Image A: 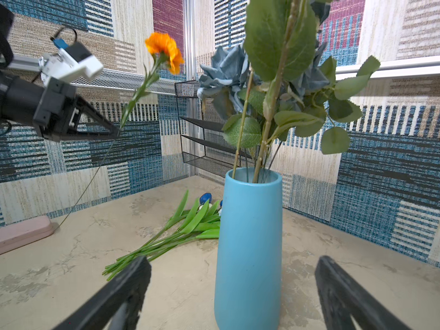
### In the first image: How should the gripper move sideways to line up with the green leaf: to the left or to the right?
right

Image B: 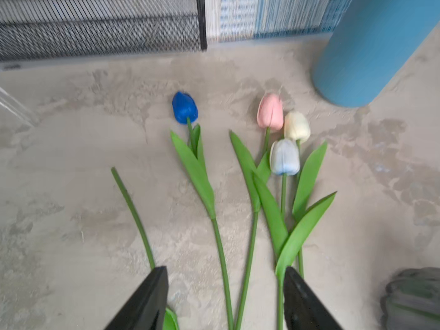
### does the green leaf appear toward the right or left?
right

